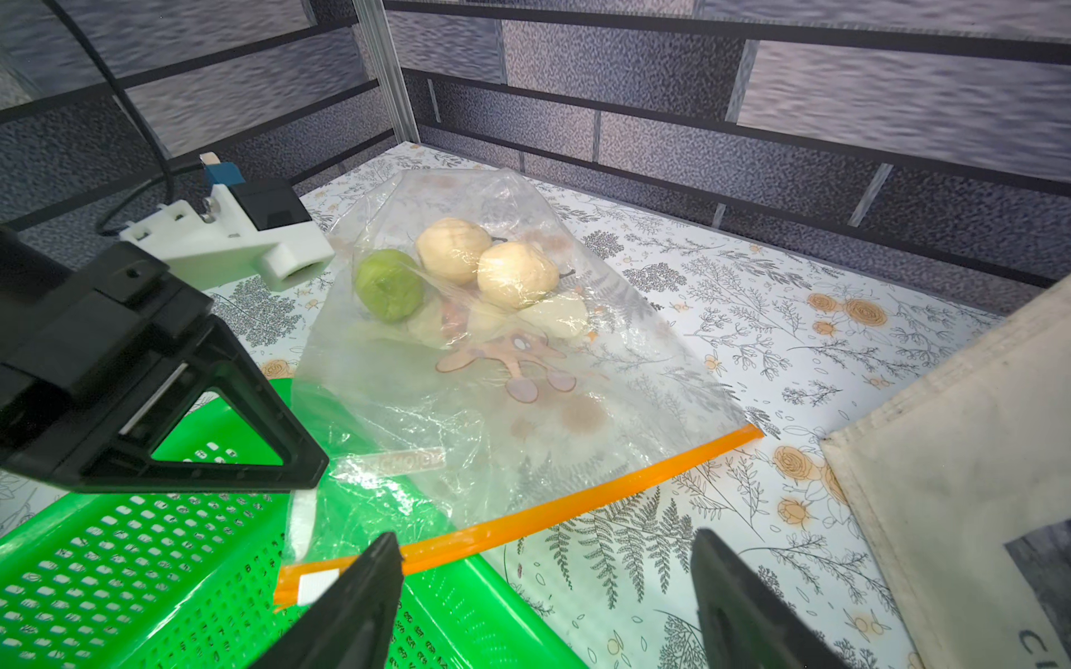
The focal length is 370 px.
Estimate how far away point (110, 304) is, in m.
0.12
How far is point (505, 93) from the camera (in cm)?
63.6
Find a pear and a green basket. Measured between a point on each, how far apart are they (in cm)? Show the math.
Pear: at (388, 283), depth ≈ 38.3 cm
Green basket: at (481, 602), depth ≈ 18.0 cm
Offset across the image ≈ 21.3 cm
Depth offset = 38.3 - 18.0 = 20.3 cm
Total distance = √(offset across the image² + depth offset²) = √(21.3² + 20.3²) = 29.4 cm
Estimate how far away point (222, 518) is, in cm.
26.9
